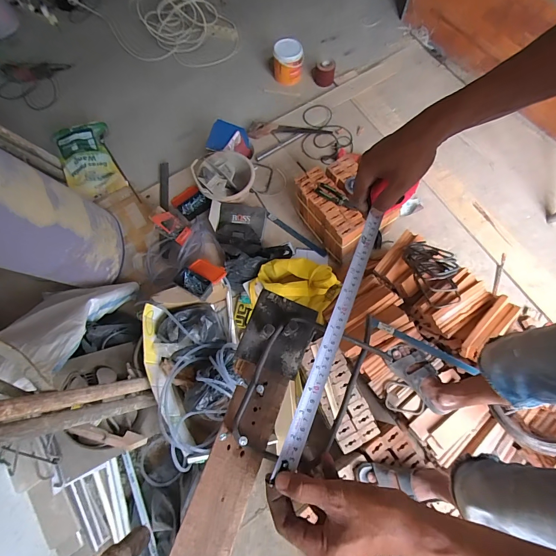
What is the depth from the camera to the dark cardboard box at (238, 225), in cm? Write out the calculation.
Edges: (218, 223), (265, 223)
Physical size parallel to the image plane ≈ 21.2 cm
Size in pixels = 265 - 218 = 47 px
Focal length ≈ 330 px
Distance from the camera = focal length × physical size / size in pixels = 330 × 21.2 / 47 = 148.9 cm
